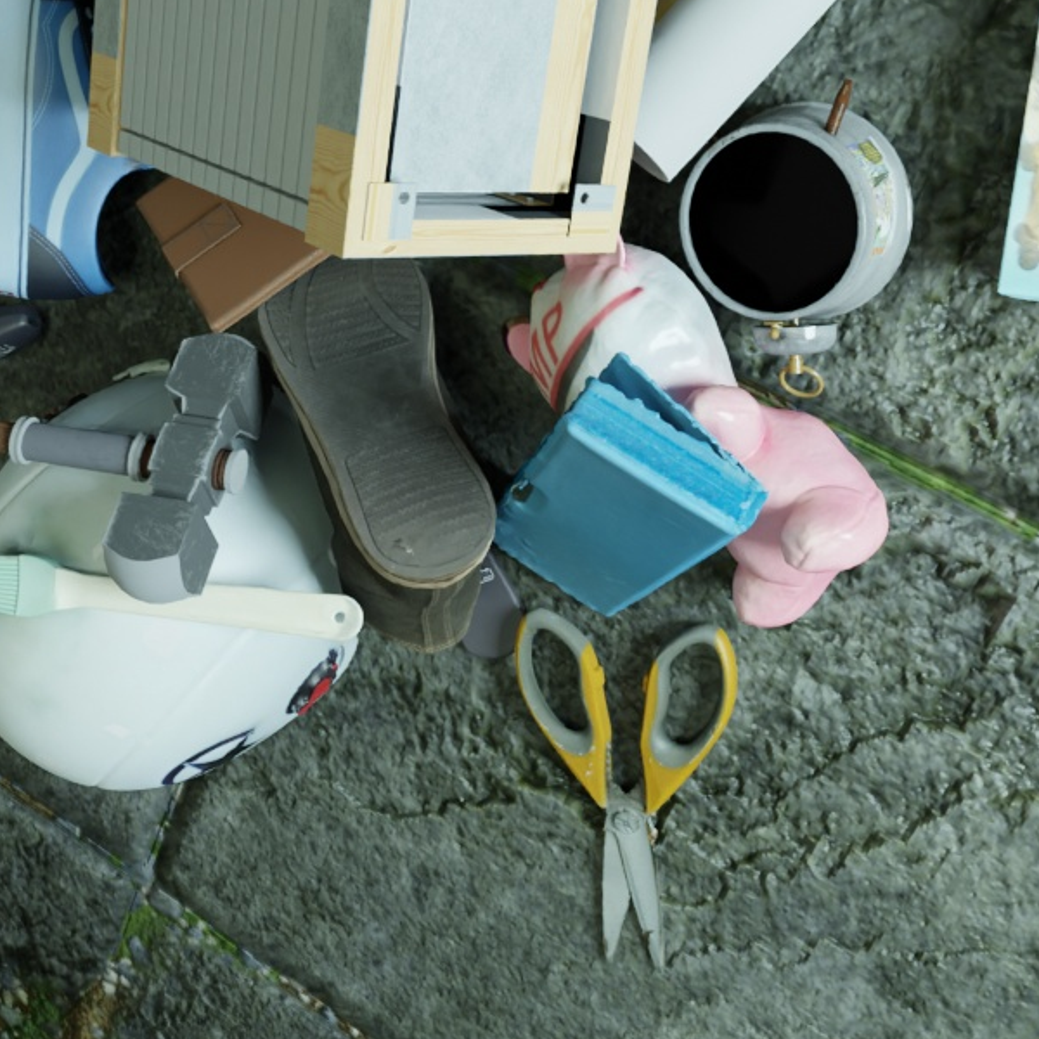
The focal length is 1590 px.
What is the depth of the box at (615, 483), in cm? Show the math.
Opposite edges: (688, 410), (543, 579)
Actual size ~ 10.5 cm
Size in pixels = sqrt((688 - 543)**2 + (579 - 410)**2) = 223 px
Depth = focal length * actual size / size in pixels = 1590 * 10.5 / 223 = 74.9 cm
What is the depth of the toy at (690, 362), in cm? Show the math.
Opposite edges: (559, 270), (833, 579)
Actual size ~ 20.0 cm
Size in pixels = sqrt((833 - 559)**2 + (579 - 270)**2) = 413 px
Depth = focal length * actual size / size in pixels = 1590 * 20.0 / 413 = 77.0 cm
